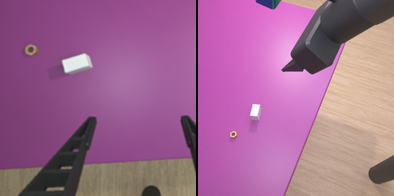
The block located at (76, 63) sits 295 mm from the camera.
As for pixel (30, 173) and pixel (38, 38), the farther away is pixel (30, 173).
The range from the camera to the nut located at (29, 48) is 337 mm.
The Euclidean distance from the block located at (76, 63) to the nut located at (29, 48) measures 95 mm.
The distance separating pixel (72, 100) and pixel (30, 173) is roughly 797 mm.
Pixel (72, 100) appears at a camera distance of 330 mm.
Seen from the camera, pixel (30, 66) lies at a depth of 342 mm.
